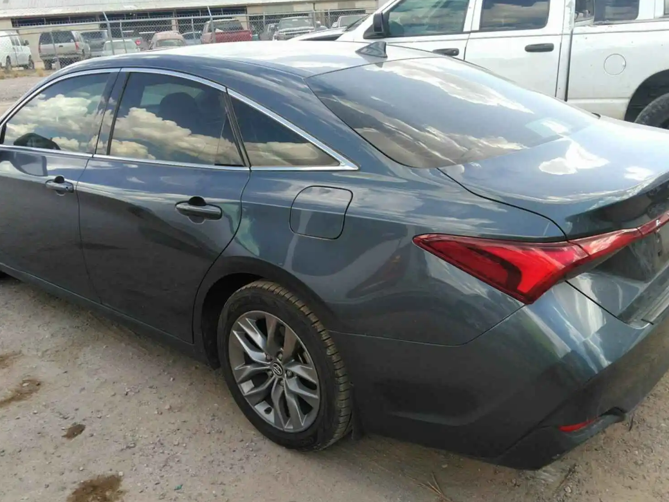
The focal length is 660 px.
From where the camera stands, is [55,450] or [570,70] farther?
[570,70]

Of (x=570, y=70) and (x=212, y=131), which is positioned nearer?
(x=212, y=131)

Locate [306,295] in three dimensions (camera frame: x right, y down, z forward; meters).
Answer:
(-0.10, 0.17, 2.47)

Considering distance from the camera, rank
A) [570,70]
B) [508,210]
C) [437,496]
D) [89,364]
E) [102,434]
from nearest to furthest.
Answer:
1. [508,210]
2. [437,496]
3. [102,434]
4. [89,364]
5. [570,70]

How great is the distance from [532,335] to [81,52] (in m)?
25.1

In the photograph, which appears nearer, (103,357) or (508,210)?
(508,210)

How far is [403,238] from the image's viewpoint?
2.22 metres

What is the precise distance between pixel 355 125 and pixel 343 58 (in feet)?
2.49

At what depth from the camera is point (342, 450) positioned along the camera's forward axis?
286cm

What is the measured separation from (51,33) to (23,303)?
22.8 meters

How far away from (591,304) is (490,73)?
1836mm

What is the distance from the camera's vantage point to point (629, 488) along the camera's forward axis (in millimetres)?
2519

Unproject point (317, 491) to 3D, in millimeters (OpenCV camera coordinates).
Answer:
(-67, 957, 2634)

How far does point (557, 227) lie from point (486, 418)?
0.66 meters

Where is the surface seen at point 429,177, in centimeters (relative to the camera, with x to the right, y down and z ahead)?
(33, -26, 234)

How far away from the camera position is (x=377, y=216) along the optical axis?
2.29m

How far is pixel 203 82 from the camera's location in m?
3.02

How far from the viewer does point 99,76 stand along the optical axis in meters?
3.54

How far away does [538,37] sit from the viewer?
6.41 m

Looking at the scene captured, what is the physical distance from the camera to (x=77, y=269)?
360cm

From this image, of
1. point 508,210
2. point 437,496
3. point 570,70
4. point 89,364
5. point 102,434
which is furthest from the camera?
point 570,70

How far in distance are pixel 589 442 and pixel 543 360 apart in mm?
965

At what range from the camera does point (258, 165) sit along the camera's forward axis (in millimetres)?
2737
